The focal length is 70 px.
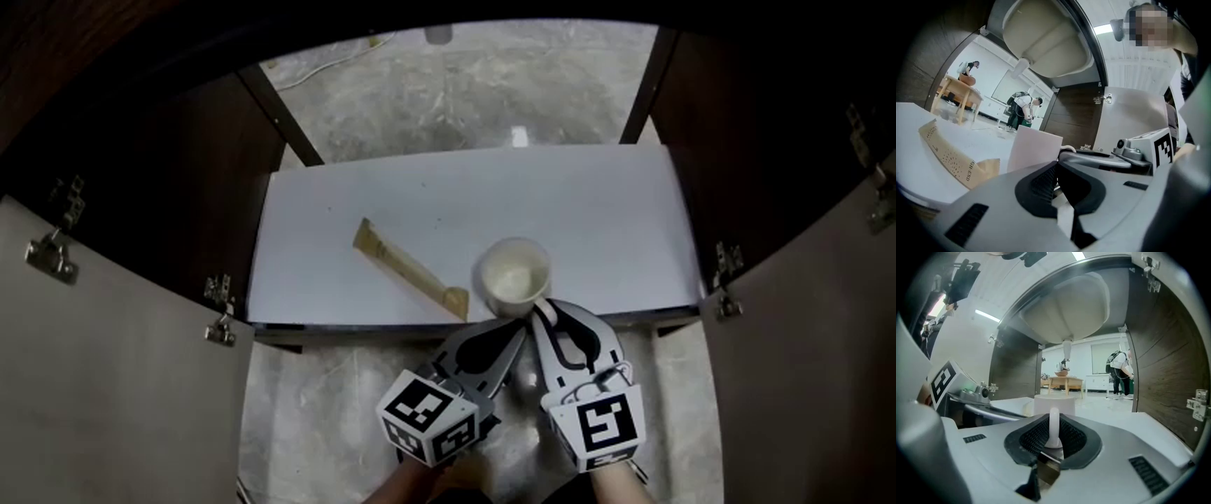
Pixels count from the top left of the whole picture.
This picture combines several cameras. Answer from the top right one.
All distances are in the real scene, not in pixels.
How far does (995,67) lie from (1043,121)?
13.446 ft

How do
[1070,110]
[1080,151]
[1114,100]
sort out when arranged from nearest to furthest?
[1080,151] → [1114,100] → [1070,110]

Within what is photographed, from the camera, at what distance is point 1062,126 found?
0.488 metres

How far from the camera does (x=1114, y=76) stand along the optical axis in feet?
6.325

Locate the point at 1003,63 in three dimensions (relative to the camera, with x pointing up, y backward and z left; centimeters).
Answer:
(297.5, -251.1, 246.6)

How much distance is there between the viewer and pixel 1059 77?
1.712ft

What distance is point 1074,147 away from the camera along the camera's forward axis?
1.279 feet

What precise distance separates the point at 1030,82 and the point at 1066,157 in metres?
4.700

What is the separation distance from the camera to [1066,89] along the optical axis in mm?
579

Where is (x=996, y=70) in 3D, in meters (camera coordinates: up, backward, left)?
(2.558, -2.417, 2.659)

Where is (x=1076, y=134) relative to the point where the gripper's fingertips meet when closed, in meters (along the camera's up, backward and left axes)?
(0.003, -0.299, -0.112)

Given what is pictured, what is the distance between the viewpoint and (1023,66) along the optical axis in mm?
245

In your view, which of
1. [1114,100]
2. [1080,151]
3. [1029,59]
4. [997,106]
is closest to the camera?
[1080,151]

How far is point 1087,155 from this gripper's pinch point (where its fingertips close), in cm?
4.2

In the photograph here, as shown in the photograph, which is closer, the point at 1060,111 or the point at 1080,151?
the point at 1080,151

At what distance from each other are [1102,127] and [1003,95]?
4096mm

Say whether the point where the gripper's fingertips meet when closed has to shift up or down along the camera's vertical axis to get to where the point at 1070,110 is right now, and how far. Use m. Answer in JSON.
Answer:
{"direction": "up", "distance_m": 0.159}

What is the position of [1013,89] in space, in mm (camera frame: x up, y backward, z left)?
(1865, -3299, 2131)

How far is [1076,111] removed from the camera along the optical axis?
0.460m

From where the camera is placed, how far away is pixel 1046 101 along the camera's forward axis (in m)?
4.880

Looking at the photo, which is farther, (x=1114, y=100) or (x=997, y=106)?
(x=997, y=106)

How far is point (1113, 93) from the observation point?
0.321m

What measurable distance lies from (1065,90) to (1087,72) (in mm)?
232

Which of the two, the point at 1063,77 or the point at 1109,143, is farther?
the point at 1063,77

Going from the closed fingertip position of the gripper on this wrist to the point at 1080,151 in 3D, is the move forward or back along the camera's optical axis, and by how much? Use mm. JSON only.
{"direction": "forward", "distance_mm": 23}

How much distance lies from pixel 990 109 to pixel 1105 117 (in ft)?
11.287

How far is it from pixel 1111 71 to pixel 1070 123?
2.928 m
